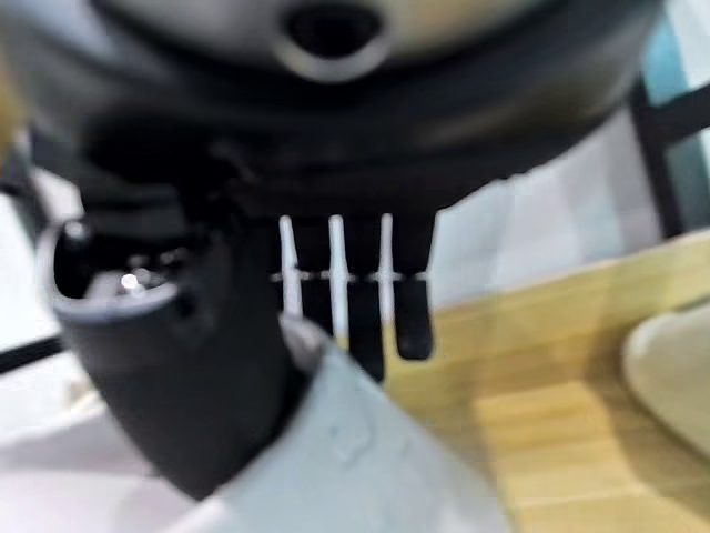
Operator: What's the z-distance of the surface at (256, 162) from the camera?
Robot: About 5.4 centimetres.
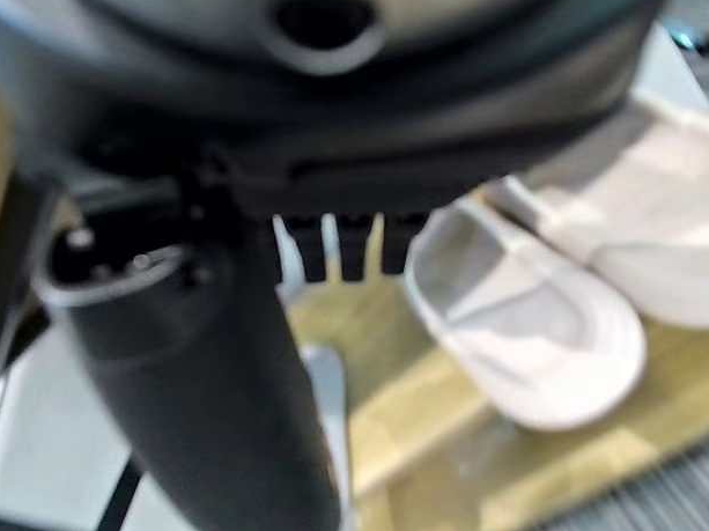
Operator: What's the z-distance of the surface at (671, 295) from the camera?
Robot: About 15.1 centimetres.
